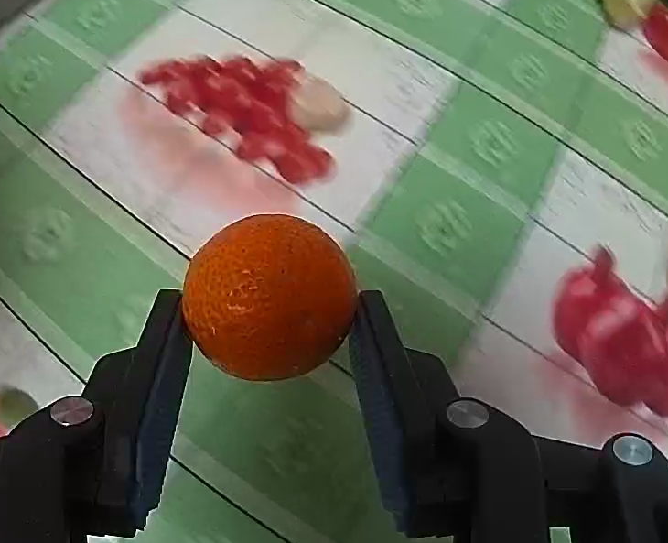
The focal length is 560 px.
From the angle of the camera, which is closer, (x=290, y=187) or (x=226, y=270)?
(x=226, y=270)

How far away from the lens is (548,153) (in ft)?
0.784

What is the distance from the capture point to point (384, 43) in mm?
250

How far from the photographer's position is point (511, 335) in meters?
0.209

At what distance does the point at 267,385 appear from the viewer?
0.193 meters

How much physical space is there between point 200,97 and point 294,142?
4.6cm

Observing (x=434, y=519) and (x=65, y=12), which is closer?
(x=434, y=519)

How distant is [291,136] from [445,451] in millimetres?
173

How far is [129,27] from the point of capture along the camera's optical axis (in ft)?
0.782

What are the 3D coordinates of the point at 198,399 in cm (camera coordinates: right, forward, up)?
(-4.5, 18.8, -4.5)

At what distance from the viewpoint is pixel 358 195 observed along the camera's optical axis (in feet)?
0.725

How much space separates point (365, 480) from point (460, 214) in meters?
0.109

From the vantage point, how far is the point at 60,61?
0.745 ft

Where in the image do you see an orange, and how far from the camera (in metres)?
(269,308), 0.102 metres

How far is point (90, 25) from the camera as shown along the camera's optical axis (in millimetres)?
236

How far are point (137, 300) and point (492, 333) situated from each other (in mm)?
132

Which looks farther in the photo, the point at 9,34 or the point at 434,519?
the point at 9,34

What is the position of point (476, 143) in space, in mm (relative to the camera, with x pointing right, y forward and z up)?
(63, 236, 54)
